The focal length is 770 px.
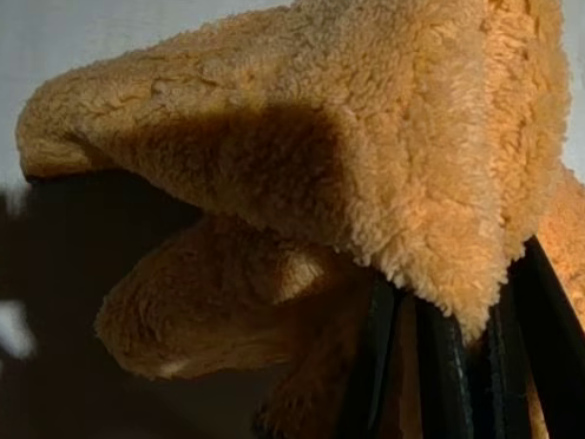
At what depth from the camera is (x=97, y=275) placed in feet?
0.805

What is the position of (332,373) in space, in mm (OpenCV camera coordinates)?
(7, 25, 125)

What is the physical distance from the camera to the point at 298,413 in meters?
0.127

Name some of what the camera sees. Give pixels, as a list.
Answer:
- cloth [365, 144]

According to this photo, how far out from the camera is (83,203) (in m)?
0.247

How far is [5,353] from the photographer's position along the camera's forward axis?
0.240 meters

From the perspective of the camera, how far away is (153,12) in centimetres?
25.5

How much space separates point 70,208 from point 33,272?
0.073 feet

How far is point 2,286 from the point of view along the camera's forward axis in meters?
0.242

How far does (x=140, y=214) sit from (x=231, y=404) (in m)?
0.067

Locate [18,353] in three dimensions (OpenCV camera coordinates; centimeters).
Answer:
(-8.2, 4.1, 24.1)

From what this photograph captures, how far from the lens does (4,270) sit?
242mm

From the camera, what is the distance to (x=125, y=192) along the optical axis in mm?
249
